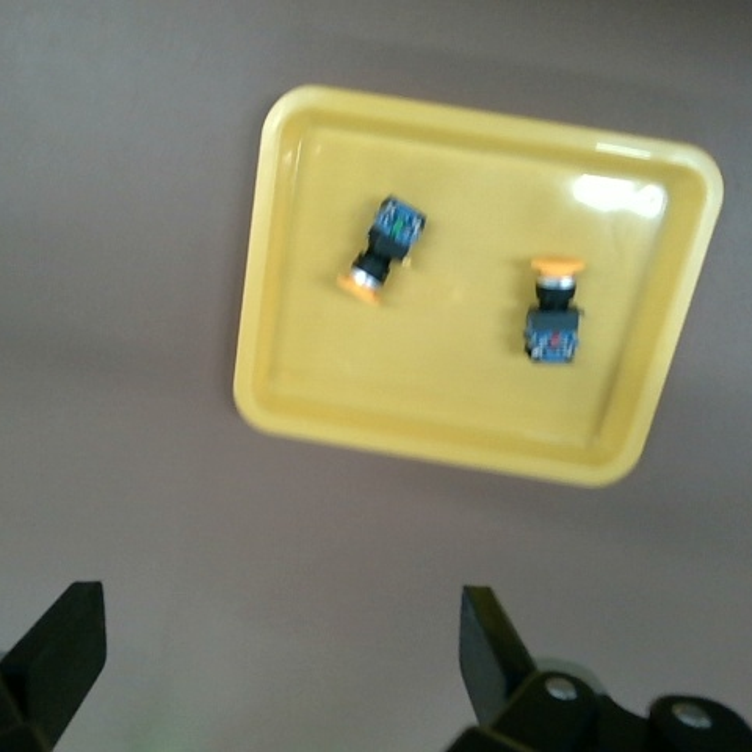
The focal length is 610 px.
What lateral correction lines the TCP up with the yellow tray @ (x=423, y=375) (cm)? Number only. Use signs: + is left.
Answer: -9.4
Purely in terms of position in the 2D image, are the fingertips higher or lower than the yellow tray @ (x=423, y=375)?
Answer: lower
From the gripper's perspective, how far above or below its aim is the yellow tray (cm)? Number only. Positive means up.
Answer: +2.2
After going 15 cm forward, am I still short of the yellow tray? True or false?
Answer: true
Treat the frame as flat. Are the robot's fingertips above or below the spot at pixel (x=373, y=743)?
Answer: above
